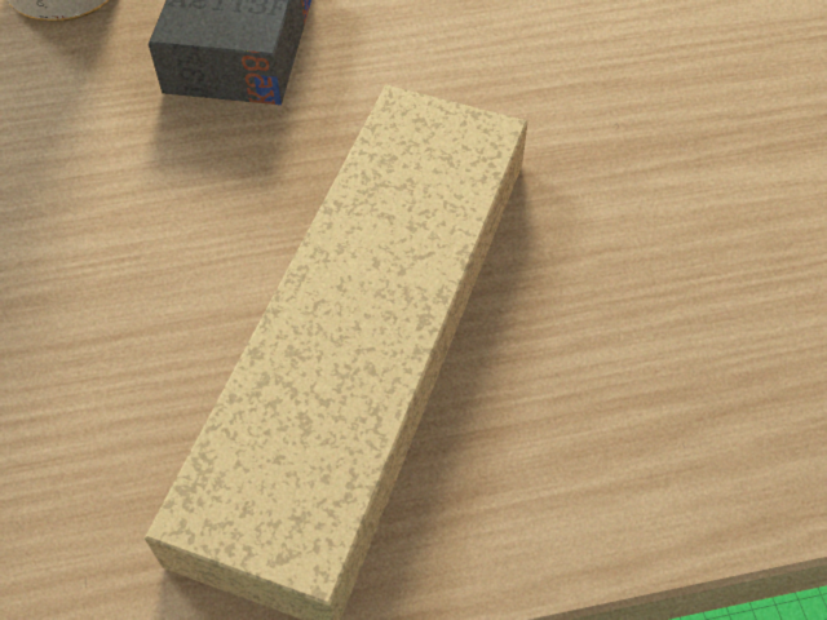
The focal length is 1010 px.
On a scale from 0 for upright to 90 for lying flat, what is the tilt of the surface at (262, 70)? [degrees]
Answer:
0
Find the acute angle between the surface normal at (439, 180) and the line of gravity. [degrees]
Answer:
0
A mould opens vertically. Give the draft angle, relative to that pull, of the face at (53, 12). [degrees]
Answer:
0
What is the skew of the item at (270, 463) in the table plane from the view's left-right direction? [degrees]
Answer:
70
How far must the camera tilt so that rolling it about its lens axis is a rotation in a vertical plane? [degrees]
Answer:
56
